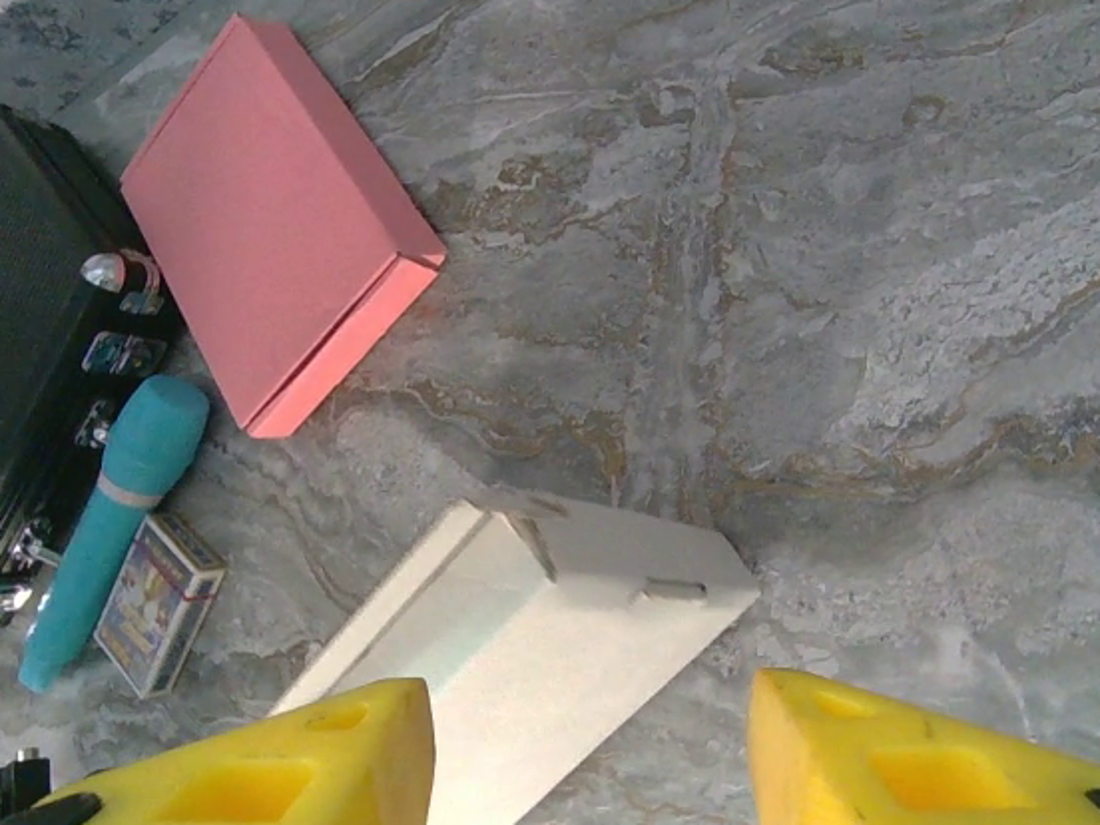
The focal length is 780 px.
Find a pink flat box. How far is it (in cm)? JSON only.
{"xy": [272, 218], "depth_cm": 40.0}
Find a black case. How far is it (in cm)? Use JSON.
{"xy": [2, 337], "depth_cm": 44.7}
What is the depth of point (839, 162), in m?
0.299
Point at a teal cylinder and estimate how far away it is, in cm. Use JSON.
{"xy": [112, 527], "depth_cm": 44.4}
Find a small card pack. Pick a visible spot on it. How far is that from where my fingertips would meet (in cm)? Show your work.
Where the fingertips would meet: pixel (591, 712), depth ≈ 9.3 cm
Small card pack: pixel (158, 602), depth ≈ 43.9 cm
Ahead = object depth - fingertip depth = 43.9 - 9.3 = 34.6 cm
Right of the fingertips ≈ -24.2 cm
Down from the fingertips ≈ 7.0 cm
Total distance = sqrt(ahead^2 + right^2 + down^2) = sqrt(34.6^2 + (-24.2)^2 + 7.0^2) = 42.8 cm
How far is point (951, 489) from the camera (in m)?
0.272
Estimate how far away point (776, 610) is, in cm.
29.7
